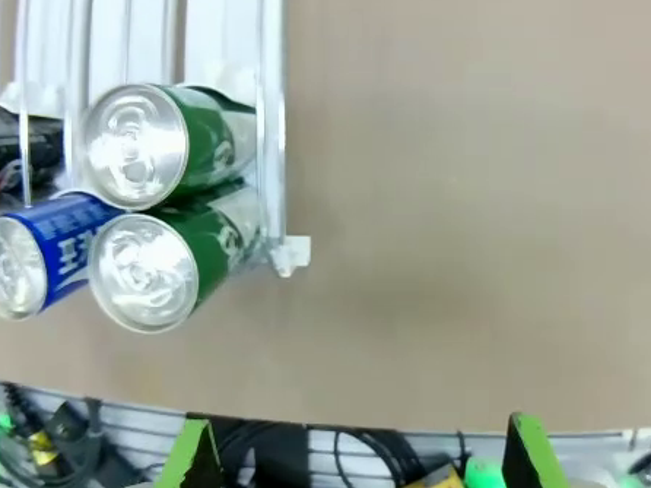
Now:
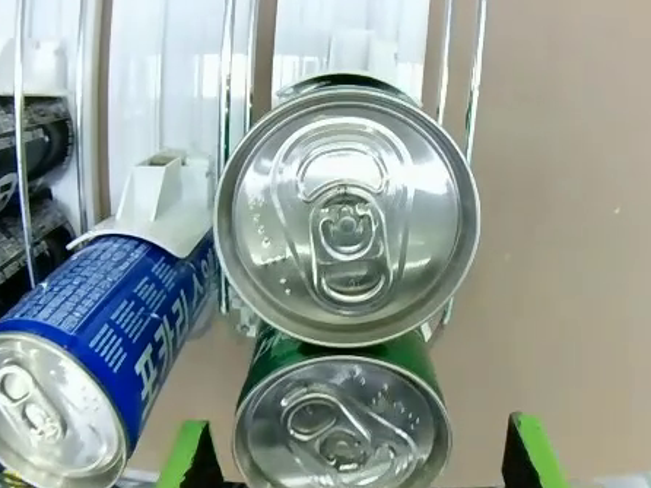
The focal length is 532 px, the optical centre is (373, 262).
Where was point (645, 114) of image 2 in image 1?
[469, 95]
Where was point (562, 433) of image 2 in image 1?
[444, 378]
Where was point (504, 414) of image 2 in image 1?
[384, 355]
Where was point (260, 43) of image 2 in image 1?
[178, 77]
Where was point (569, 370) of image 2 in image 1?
[437, 316]
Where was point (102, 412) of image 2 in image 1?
[34, 258]
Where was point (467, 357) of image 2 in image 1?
[343, 301]
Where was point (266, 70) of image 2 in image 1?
hidden
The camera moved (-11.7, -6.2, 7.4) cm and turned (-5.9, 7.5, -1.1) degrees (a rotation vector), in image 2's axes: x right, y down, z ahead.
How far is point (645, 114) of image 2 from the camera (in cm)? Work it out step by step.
Match in image 1: (469, 95)
Lens distortion: too large to triangulate
Estimated depth ≈ 23.8 cm
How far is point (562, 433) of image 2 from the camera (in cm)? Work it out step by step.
Match in image 1: (444, 378)
Lens distortion: too large to triangulate
Estimated depth ≈ 30.3 cm
